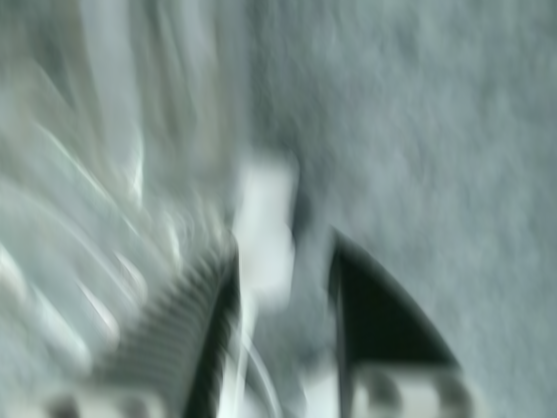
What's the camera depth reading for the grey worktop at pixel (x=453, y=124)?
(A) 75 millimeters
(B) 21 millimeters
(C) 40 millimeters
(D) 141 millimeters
(D) 141 millimeters

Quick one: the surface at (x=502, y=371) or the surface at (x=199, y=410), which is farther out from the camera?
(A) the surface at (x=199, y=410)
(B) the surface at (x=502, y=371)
(B) the surface at (x=502, y=371)

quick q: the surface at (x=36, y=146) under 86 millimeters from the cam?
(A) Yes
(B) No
(B) No

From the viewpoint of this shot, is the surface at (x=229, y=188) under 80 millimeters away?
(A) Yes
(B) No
(B) No

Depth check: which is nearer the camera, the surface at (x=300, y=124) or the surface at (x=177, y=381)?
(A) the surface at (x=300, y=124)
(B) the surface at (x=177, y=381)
(B) the surface at (x=177, y=381)

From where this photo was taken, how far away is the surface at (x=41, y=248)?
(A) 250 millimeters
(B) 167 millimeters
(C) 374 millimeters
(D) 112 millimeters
(B) 167 millimeters

